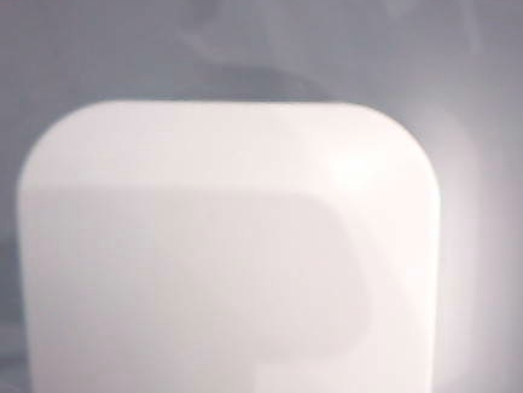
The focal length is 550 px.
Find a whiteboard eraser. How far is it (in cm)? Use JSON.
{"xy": [231, 330], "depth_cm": 8.7}
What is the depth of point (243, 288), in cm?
8.6
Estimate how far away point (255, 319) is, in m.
0.087
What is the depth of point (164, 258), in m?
0.085
